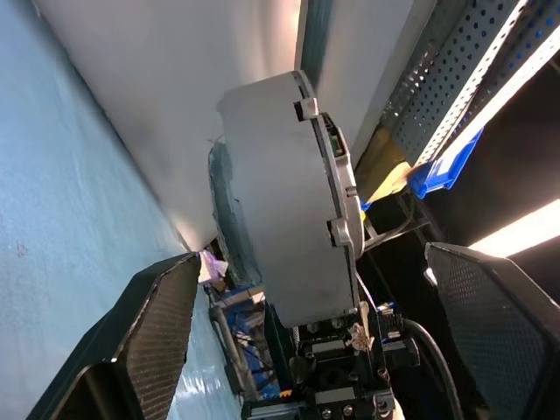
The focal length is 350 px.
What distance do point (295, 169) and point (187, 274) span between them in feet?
0.135

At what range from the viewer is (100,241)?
377 millimetres

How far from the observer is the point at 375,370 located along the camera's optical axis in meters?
0.160

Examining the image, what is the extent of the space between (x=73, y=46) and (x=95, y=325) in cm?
56.0

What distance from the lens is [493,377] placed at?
75mm

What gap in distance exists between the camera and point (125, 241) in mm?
460

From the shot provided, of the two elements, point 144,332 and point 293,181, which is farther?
point 293,181

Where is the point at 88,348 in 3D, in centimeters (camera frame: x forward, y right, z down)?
(6.3, -3.5, 2.4)

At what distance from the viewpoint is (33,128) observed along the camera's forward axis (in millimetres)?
320

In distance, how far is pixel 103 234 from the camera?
1.293 feet

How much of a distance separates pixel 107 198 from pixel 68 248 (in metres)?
0.159

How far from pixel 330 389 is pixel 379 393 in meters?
0.022

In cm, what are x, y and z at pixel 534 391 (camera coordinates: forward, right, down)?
(6.2, 4.6, 3.2)

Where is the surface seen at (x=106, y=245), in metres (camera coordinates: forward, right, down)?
(0.388, -0.196, 0.034)

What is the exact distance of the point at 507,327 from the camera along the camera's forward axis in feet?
0.225

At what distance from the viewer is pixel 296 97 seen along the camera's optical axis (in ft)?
0.336

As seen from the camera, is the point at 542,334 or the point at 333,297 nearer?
the point at 542,334

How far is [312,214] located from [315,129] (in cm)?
2.5

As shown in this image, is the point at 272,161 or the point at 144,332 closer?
the point at 144,332

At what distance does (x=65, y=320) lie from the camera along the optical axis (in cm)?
25.6

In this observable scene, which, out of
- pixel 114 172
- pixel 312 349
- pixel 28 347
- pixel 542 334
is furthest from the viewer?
pixel 114 172

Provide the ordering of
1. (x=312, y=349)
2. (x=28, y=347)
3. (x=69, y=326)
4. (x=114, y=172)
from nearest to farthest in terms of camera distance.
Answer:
1. (x=312, y=349)
2. (x=28, y=347)
3. (x=69, y=326)
4. (x=114, y=172)

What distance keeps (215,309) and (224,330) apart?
5.7 centimetres
